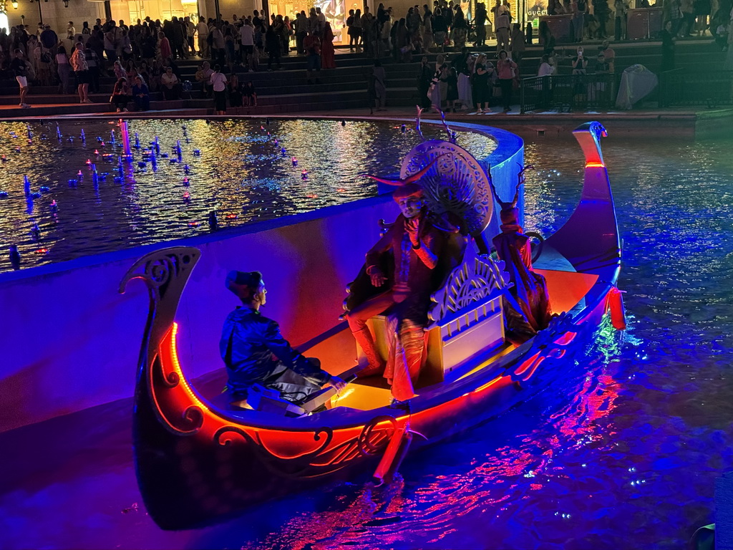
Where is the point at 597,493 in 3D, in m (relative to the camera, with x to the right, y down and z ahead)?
(1.08, 1.02, 3.83)

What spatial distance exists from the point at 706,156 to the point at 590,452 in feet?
32.4

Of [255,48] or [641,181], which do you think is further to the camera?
[255,48]

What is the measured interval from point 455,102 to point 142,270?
1596 cm

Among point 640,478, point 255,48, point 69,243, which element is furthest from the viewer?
point 255,48

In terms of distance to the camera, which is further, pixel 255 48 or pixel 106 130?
pixel 255 48

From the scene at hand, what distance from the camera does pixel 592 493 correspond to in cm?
383

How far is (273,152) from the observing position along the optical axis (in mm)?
10359

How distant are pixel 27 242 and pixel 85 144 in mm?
6405

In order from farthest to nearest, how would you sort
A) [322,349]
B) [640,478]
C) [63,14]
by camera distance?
[63,14] → [322,349] → [640,478]

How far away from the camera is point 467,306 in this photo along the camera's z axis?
4.37 meters

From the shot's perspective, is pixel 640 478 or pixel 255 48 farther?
pixel 255 48

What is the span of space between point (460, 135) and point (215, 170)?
310cm

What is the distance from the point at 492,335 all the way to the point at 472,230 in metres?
0.61

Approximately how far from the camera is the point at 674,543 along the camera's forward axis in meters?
3.41

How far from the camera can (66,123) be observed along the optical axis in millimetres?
15430

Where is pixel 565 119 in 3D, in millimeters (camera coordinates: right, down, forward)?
(3915, -3068, 16078)

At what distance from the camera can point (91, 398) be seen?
4461 millimetres

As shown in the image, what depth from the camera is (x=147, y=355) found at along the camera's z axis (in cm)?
299

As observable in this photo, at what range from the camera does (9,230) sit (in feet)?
20.8

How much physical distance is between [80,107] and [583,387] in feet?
51.8

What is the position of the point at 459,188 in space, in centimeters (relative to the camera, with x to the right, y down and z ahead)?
(52, -49, 460)

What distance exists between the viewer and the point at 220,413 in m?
3.24
